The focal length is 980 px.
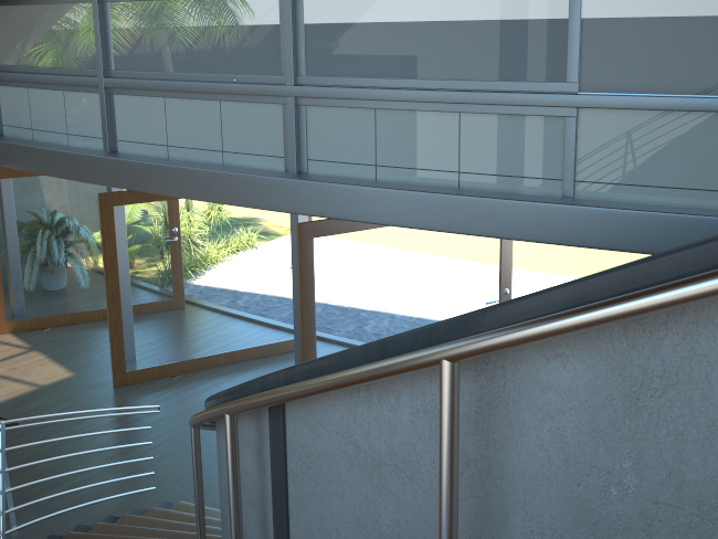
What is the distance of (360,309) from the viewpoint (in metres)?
8.35

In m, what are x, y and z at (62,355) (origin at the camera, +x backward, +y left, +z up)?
(-10.76, 3.27, -0.94)

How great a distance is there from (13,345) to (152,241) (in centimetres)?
263

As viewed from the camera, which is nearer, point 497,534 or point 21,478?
point 497,534

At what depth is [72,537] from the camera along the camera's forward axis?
5743 millimetres

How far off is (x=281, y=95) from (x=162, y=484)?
11.0ft

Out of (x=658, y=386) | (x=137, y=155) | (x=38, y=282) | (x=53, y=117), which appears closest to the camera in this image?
(x=658, y=386)

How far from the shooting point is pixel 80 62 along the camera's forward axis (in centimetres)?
1002

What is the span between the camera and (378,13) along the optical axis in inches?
300

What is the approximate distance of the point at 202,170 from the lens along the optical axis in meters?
8.69

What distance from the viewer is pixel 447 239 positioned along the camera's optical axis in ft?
28.6

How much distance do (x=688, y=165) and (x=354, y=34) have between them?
2.79m

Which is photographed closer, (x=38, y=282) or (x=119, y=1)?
(x=119, y=1)

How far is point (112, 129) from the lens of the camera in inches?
388

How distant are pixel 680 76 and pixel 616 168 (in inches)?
29.6

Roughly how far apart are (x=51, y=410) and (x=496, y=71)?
524 cm

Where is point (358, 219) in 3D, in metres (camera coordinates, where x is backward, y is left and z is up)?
(-7.79, 0.01, 0.40)

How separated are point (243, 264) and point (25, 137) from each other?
307 centimetres

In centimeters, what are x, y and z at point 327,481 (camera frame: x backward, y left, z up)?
(-256, 8, -55)

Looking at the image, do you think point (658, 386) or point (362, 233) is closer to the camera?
point (658, 386)

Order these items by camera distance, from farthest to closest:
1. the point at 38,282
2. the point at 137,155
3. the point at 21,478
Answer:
the point at 38,282 > the point at 137,155 > the point at 21,478

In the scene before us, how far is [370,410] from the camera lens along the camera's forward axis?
7.59 ft

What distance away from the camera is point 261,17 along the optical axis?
8296mm
